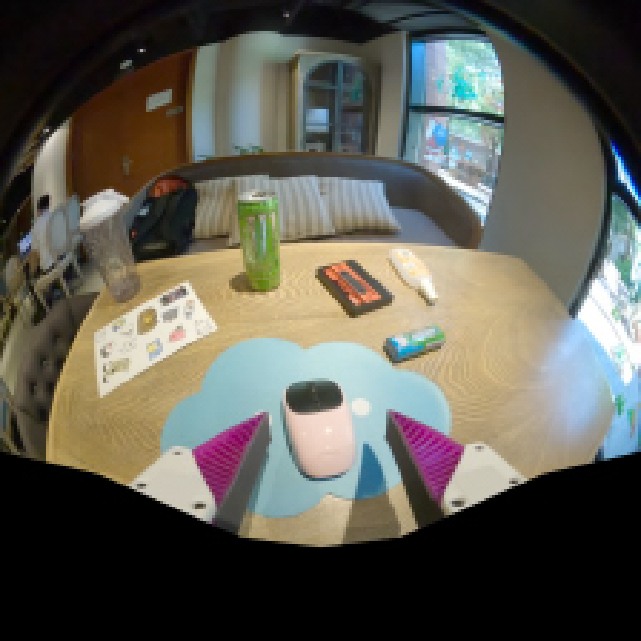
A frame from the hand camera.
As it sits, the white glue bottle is 2.0 cm tall.
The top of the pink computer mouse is 3.8 cm above the tabletop.
